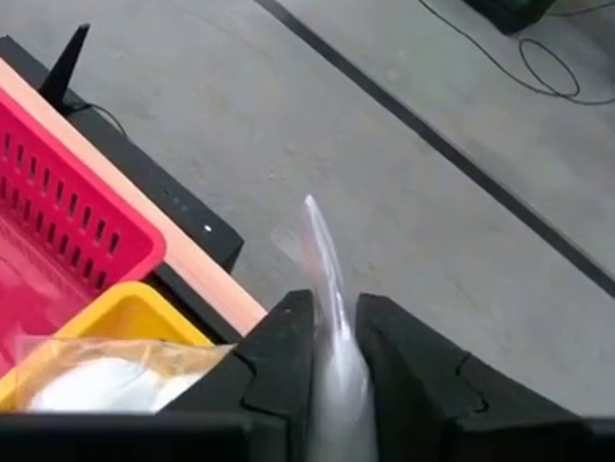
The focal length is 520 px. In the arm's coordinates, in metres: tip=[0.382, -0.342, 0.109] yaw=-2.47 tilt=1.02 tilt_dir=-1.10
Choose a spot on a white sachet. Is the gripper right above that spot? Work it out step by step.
White sachet: pixel (324, 315)
Where the gripper would land: (218, 437)
Gap right in the picture ≈ -0.006 m, ignoring height (the point only appears right of the landing spot because of the viewpoint)
Gap up in the picture ≈ -0.006 m, ignoring height (the point only appears above the landing spot because of the viewpoint)
Picture right, in the arm's axes = (cos(yaw), sin(yaw)) = (cos(-2.47), sin(-2.47)) = (-0.783, -0.622)
Picture up, in the arm's axes = (-sin(yaw), cos(yaw)) = (0.622, -0.783)
Move = gap right × picture right + gap up × picture up = -0.006 × (-0.783, -0.622) + (-0.006) × (0.622, -0.783) = (0.001, 0.008) m
Target = tip + move = (0.382, -0.342) + (0.001, 0.008) = (0.383, -0.334) m
Distance to move = √(0.001² + 0.008²) = 0.008 m
Lined up (within 0.02 m)? 0.008 < 0.02, so yes
